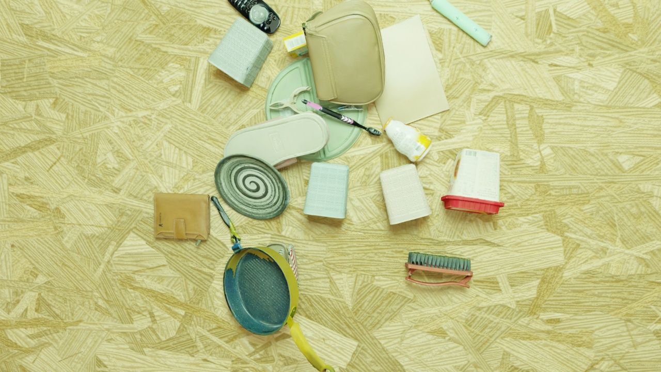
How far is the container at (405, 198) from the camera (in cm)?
101.5
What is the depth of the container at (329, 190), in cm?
103.1
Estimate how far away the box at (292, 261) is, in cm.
107.2
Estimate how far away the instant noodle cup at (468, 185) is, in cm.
99.0
